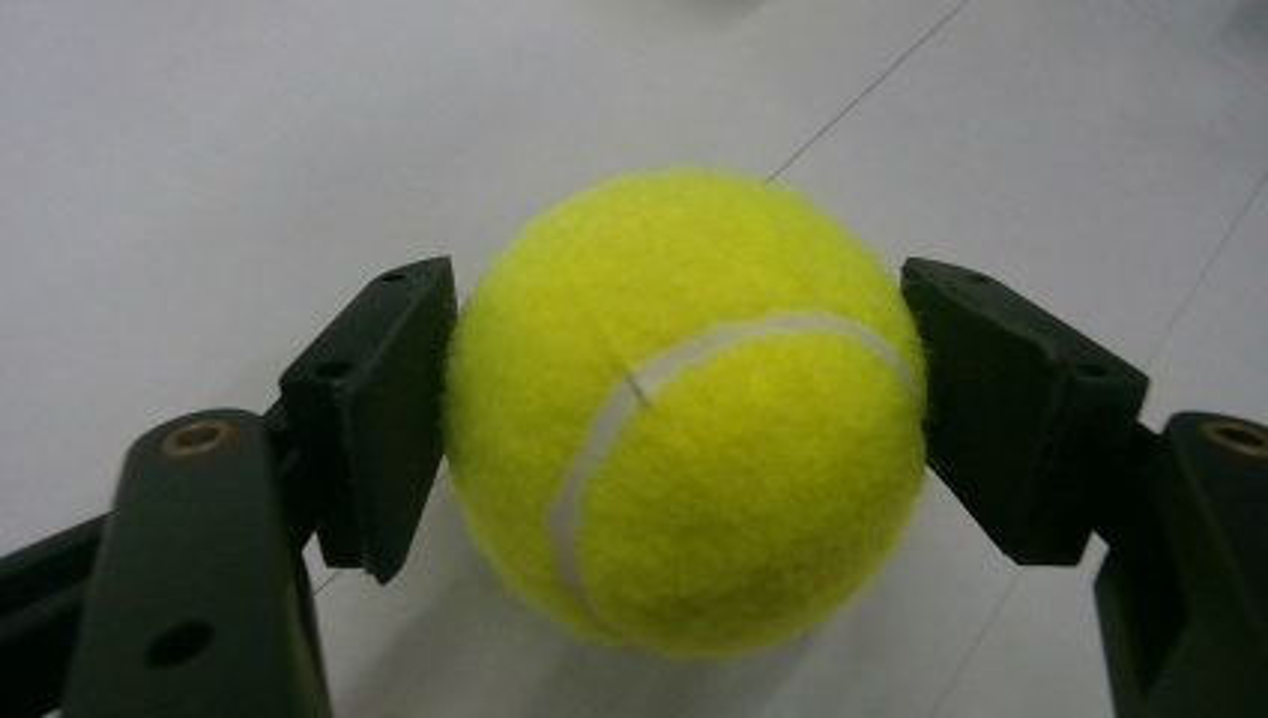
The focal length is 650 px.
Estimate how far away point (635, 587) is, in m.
0.07
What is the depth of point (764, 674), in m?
0.11
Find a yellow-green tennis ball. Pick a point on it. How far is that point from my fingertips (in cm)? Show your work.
Where the fingertips would meet: at (661, 330), depth ≈ 10.8 cm
Yellow-green tennis ball: at (683, 402), depth ≈ 6.0 cm
Ahead = object depth - fingertip depth = 6.0 - 10.8 = -4.8 cm
Right of the fingertips ≈ 0.0 cm
Down from the fingertips ≈ 0.9 cm
Total distance = √(ahead² + right² + down²) = √((-4.8)² + 0.0² + 0.9²) = 4.9 cm
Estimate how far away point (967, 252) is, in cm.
15.3
